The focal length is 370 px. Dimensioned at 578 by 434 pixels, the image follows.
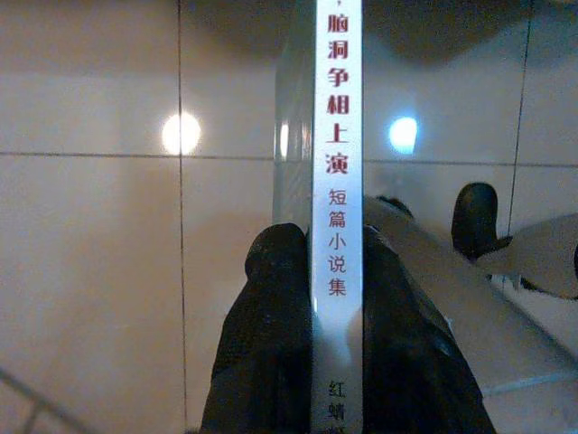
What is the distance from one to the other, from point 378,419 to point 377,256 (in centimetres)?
3.1

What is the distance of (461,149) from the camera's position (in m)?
0.624

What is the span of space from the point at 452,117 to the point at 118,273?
0.641 m

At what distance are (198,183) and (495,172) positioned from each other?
1.684ft

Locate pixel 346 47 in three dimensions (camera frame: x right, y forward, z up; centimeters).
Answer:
(1.1, 7.4, 3.5)

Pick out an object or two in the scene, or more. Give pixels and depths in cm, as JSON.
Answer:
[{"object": "tiled floor", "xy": [91, 227], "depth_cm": 64.4}, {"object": "slim book", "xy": [336, 208], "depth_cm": 7.0}]

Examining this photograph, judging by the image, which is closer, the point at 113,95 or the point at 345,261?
the point at 345,261

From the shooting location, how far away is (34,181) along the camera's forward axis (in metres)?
0.632

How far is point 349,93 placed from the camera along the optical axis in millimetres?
73

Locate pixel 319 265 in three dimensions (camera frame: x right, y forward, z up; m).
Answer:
(0.005, 0.069, -0.009)

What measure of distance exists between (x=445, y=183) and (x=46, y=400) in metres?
0.826

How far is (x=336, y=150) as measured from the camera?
0.235 ft

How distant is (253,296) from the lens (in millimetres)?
67

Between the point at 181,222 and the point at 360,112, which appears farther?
the point at 181,222

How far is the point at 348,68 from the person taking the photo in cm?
7.3

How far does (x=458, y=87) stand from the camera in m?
0.607

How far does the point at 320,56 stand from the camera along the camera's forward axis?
71mm
